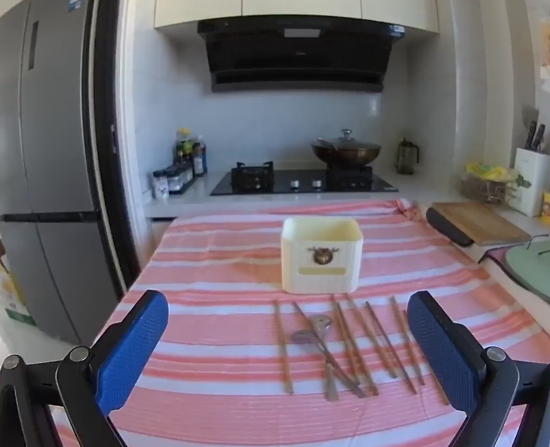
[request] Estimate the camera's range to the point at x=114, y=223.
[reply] The point at x=114, y=223 sits about 934 millimetres away.
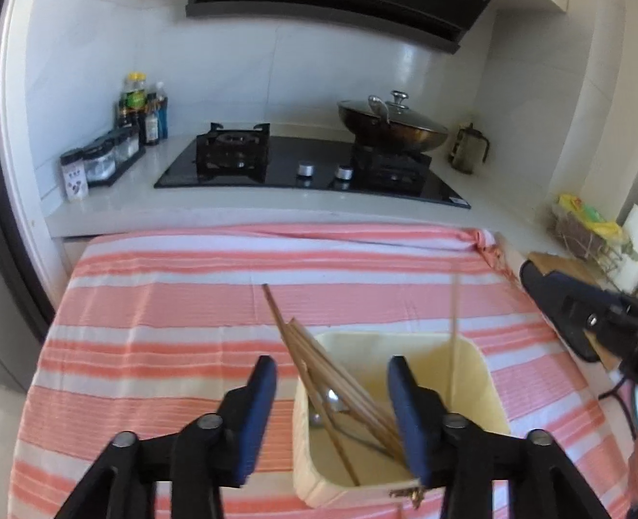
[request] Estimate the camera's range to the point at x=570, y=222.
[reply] The point at x=570, y=222 sits about 615 millimetres away.
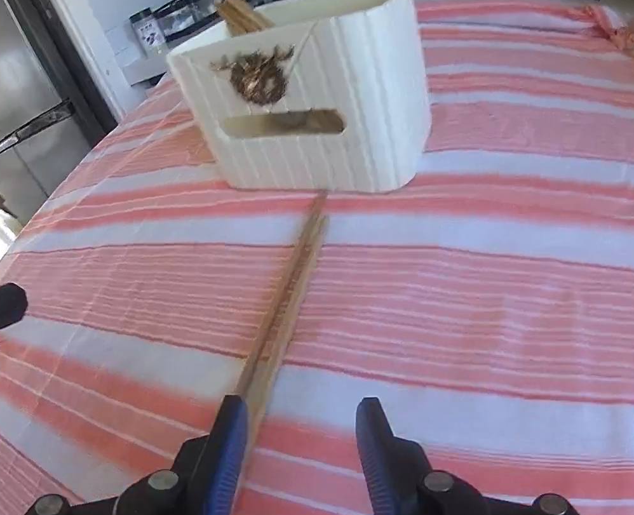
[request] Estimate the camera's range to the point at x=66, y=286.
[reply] The point at x=66, y=286 sits about 291 millimetres away.
